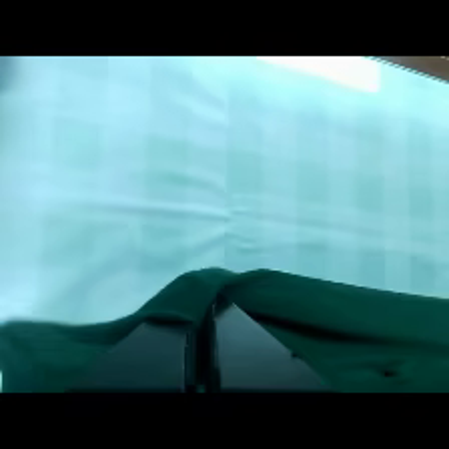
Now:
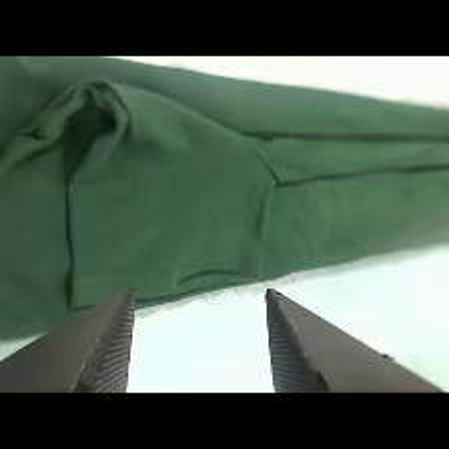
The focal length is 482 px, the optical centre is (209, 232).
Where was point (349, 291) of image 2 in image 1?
out of view
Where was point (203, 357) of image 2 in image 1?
out of view
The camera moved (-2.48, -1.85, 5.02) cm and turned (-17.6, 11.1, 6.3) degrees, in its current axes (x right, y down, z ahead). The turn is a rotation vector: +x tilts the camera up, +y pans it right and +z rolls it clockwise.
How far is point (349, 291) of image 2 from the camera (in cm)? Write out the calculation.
In image 1: out of view, so can't triangulate
Depth by eye ≈ 52.6 cm
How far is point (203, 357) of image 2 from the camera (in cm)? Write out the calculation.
In image 1: out of view, so can't triangulate
Depth by eye ≈ 41.2 cm
